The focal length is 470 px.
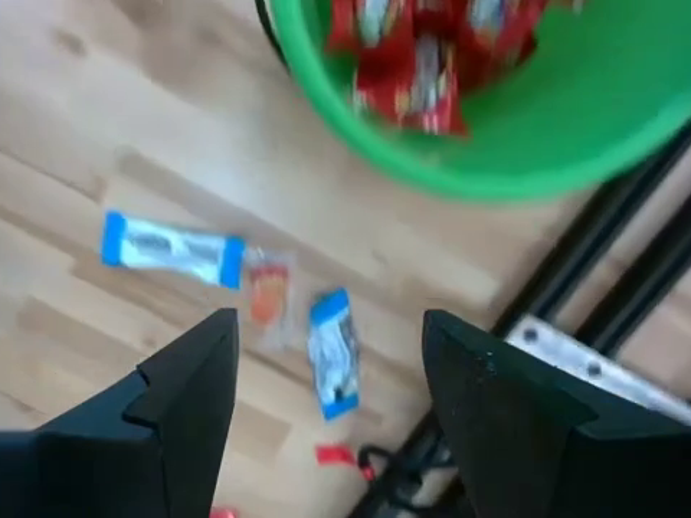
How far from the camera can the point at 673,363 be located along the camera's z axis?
1.175 feet

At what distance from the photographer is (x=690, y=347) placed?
1.166 feet

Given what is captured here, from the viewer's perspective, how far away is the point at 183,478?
6.4 cm

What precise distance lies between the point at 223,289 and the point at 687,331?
325 mm

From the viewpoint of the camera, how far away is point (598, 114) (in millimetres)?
197

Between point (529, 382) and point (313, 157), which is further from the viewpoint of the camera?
point (313, 157)

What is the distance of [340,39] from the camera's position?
0.705 feet

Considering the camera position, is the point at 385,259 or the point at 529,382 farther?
the point at 385,259

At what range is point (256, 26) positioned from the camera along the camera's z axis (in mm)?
271

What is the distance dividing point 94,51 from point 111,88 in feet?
0.076

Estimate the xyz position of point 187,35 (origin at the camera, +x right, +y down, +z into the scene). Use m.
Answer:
(-0.094, -0.134, 0.270)

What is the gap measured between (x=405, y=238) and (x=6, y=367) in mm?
308

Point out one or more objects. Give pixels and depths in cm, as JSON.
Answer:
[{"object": "green bucket", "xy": [517, 117], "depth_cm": 23.0}]

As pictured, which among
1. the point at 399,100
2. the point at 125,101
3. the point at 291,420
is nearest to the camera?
the point at 399,100

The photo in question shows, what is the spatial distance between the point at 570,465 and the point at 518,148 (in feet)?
0.530

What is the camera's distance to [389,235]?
1.041 ft

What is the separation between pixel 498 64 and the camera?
0.817ft

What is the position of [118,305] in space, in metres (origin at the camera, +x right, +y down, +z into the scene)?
(-0.161, 0.033, 0.318)
